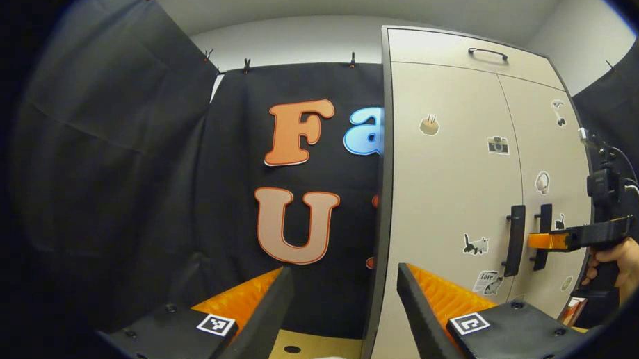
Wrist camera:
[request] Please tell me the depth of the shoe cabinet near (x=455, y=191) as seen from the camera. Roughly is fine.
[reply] ~322 mm
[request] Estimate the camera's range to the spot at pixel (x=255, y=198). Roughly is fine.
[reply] ~835 mm
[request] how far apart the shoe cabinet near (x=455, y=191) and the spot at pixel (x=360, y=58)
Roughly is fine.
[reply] ~1154 mm
